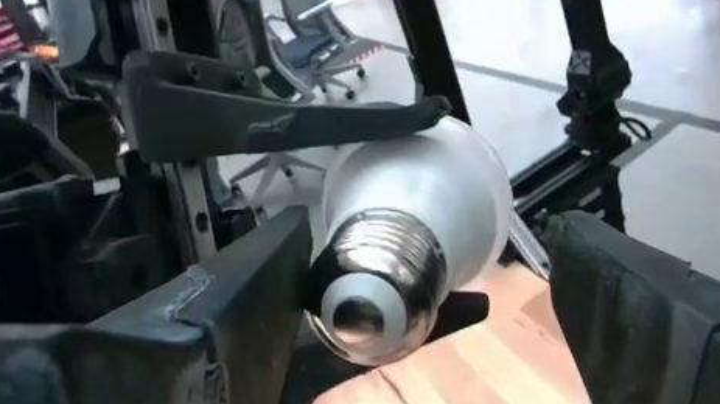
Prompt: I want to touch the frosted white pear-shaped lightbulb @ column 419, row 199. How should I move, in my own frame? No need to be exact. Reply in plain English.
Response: 3 millimetres to the left, 5 millimetres up and 5 millimetres forward to reach the frosted white pear-shaped lightbulb @ column 419, row 199.

